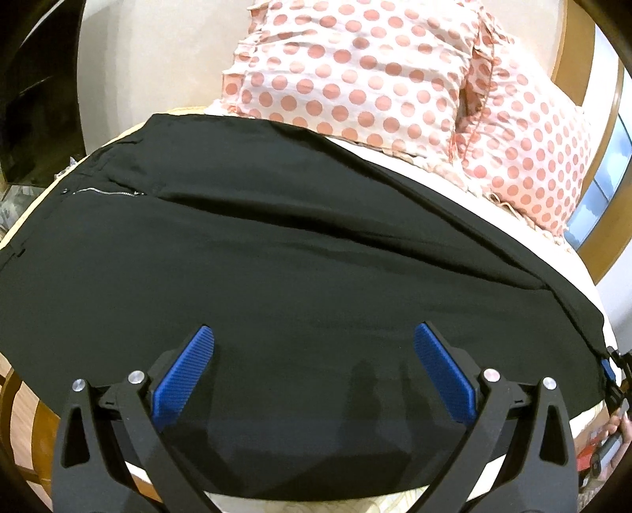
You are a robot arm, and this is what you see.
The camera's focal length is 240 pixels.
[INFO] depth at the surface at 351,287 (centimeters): 16.4
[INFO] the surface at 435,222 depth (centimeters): 22.5
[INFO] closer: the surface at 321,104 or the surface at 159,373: surface at 159,373
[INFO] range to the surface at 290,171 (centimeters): 22.9
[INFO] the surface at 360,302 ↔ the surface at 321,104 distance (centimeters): 33.8
